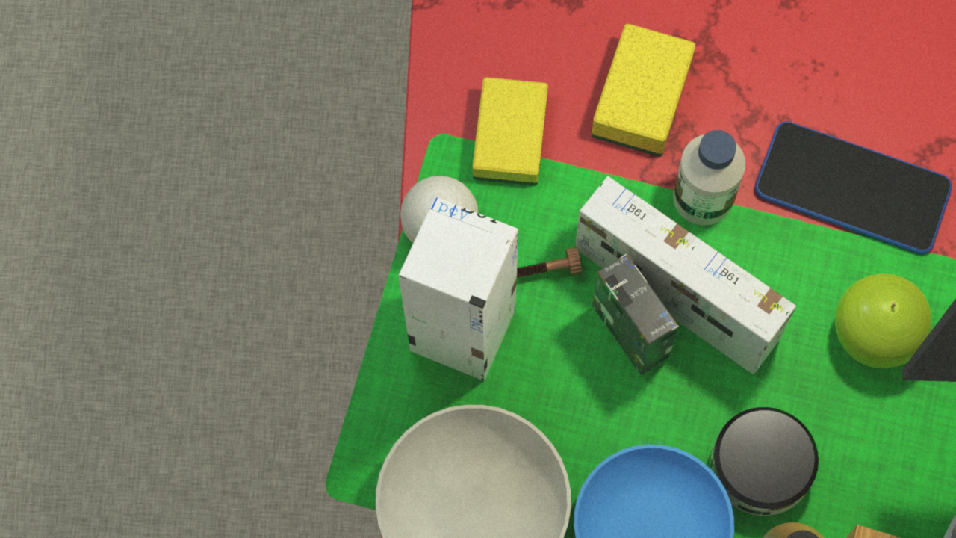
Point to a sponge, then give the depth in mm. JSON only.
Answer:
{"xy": [510, 131], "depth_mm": 1545}

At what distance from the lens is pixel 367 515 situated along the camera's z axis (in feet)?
7.909

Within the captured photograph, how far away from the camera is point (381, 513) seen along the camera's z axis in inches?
55.94

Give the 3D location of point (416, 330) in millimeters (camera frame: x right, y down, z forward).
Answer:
(-50, 50, 1441)

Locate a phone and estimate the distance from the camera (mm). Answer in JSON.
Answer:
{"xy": [854, 187], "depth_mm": 1545}

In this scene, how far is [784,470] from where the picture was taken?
56.38 inches

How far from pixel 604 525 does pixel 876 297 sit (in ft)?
0.951

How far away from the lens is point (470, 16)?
5.302 feet

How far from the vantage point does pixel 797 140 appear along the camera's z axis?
1560 mm

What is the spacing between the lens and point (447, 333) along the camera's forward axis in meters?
1.412

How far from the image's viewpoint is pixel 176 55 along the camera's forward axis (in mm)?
2652

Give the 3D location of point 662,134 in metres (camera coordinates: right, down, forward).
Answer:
(0.160, -0.116, 1.534)

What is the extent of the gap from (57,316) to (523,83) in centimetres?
116.9

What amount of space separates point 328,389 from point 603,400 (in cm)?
103.3

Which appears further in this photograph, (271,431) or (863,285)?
(271,431)

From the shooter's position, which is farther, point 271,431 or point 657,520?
point 271,431

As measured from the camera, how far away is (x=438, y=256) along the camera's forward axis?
4.364ft

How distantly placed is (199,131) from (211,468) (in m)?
0.510
